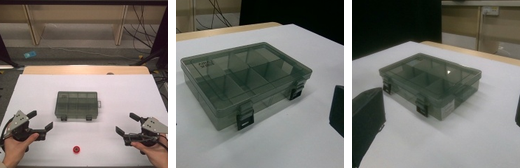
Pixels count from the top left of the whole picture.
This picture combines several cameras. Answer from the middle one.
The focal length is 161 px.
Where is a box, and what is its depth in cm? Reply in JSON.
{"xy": [245, 79], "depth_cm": 28.9}
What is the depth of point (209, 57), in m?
0.299
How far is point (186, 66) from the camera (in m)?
0.260
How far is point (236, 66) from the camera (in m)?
0.320
